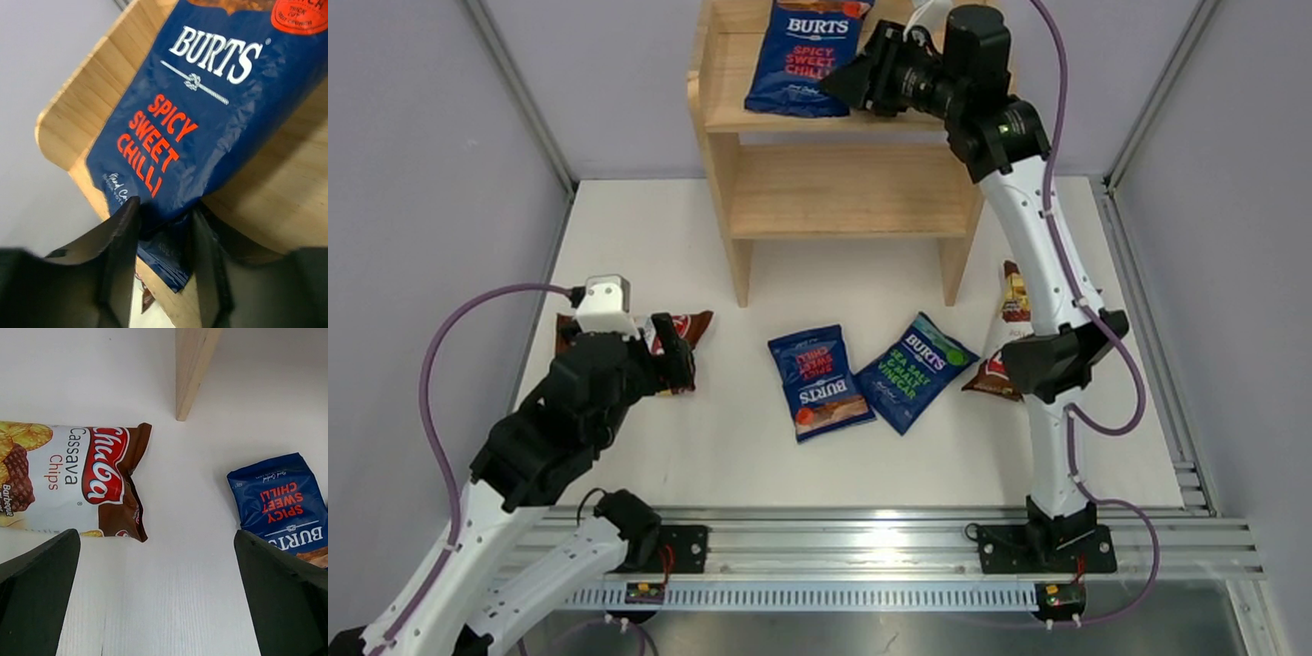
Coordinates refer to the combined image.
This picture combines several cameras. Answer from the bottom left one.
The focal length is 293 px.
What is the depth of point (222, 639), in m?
0.38
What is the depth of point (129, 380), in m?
0.47
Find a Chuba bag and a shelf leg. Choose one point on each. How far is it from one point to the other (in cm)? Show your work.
Chuba bag: pixel (35, 478), depth ≈ 31.2 cm
Shelf leg: pixel (195, 361), depth ≈ 33.9 cm
Offset across the image ≈ 22.3 cm
Depth offset = 33.9 - 31.2 = 2.7 cm
Total distance = sqrt(offset across the image^2 + depth offset^2) = sqrt(22.3^2 + 2.7^2) = 22.5 cm
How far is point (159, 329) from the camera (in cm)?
50.2
